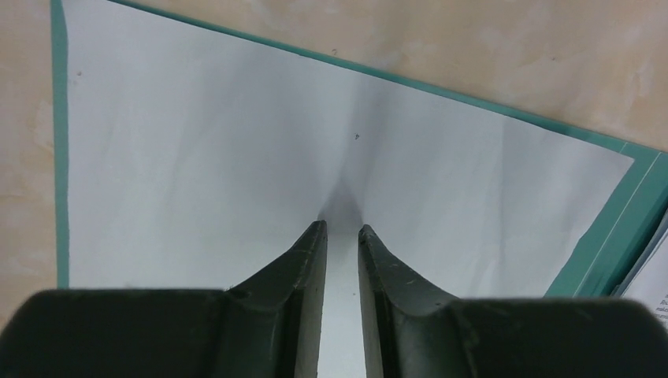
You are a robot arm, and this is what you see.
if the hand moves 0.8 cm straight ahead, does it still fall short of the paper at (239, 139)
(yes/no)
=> yes
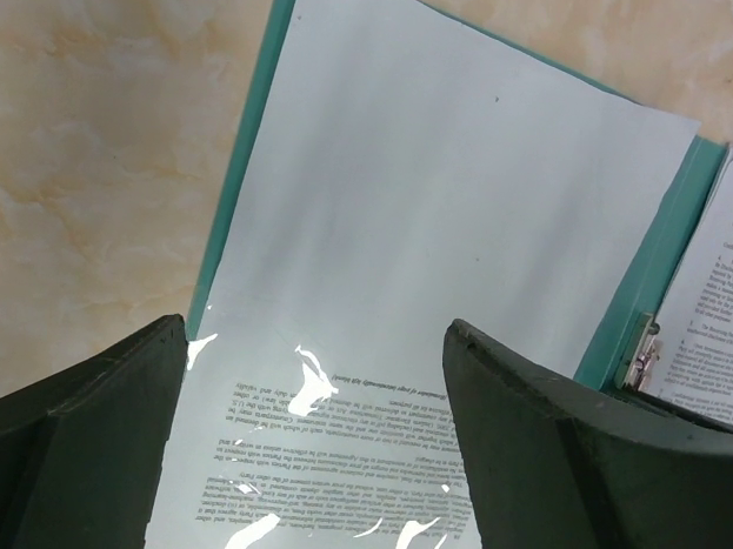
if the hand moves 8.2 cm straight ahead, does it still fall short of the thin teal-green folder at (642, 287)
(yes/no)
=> yes
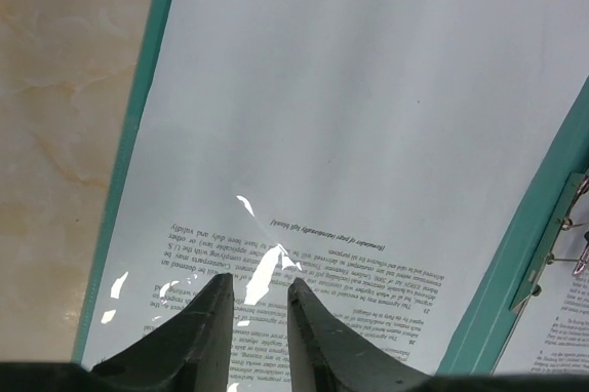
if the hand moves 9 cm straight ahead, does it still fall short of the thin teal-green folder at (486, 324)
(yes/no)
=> no
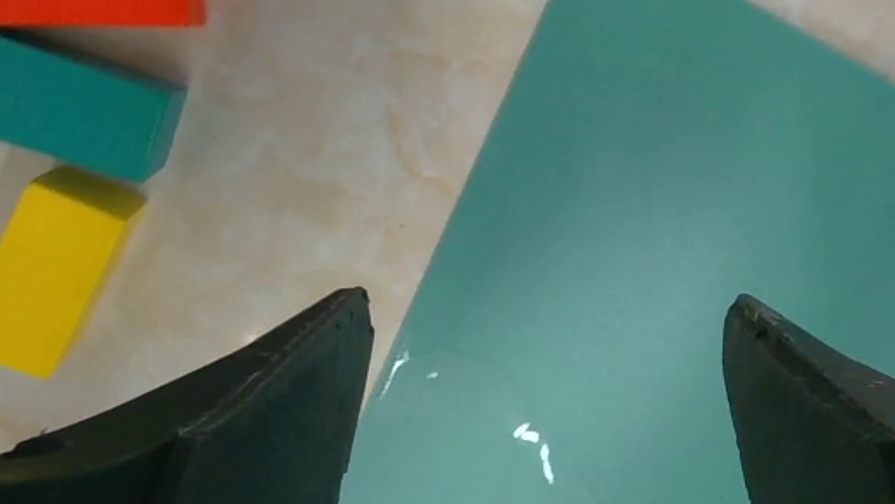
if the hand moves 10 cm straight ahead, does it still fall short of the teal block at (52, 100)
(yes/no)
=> no
